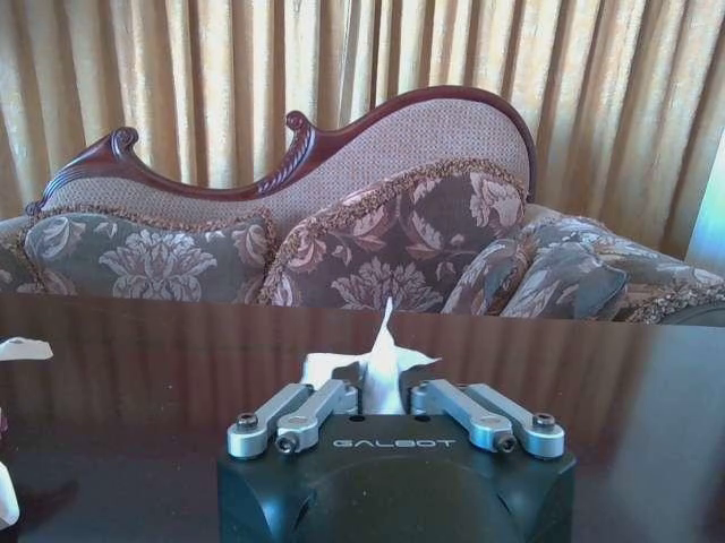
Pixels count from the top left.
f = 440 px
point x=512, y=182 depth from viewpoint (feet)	4
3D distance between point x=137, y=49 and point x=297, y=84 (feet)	2
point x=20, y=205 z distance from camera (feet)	7
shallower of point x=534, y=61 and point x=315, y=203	point x=315, y=203
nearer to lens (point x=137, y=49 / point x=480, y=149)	point x=480, y=149
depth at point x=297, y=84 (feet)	6
